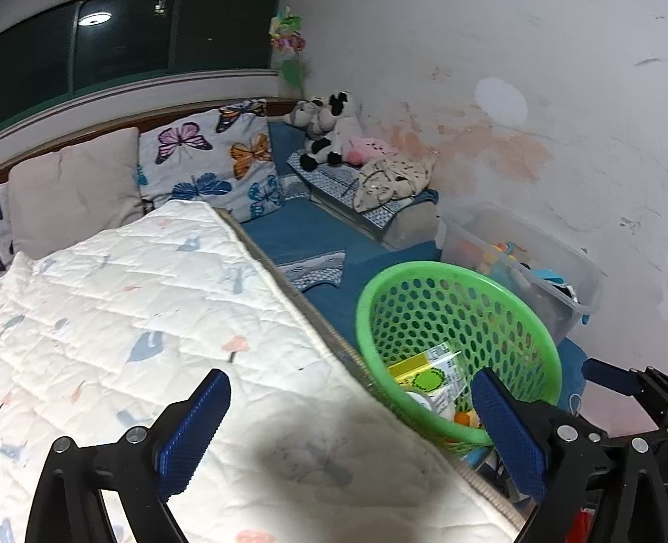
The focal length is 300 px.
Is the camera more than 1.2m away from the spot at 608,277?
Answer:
no
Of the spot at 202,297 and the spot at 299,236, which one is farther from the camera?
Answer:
spot at 299,236
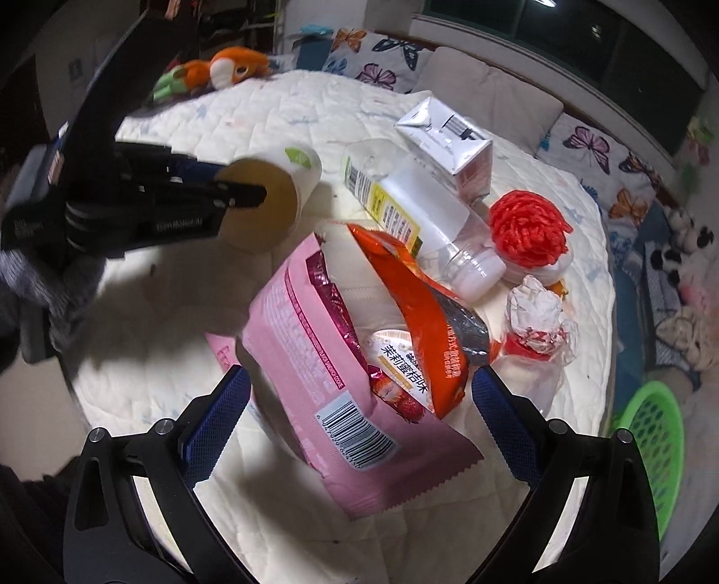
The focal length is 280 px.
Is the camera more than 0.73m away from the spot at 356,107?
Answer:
no
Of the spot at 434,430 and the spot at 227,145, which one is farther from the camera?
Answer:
spot at 227,145
